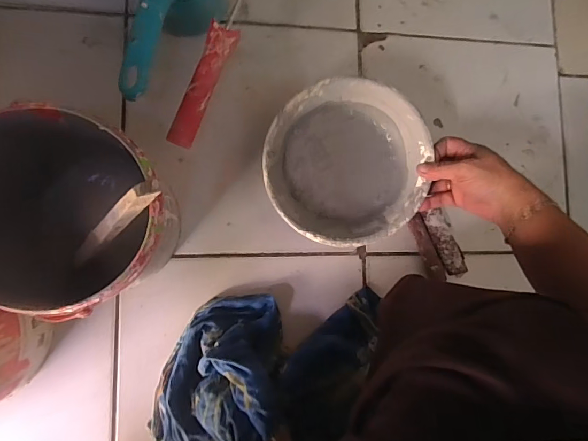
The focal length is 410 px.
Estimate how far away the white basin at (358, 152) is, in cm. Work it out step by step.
Edge pixels: (261, 157), (434, 157)
Actual size ~ 21.9 cm
Size in the image = 434 - 261 = 173 px
Distance = focal length * actual size / size in the image = 410 * 21.9 / 173 = 51.9 cm
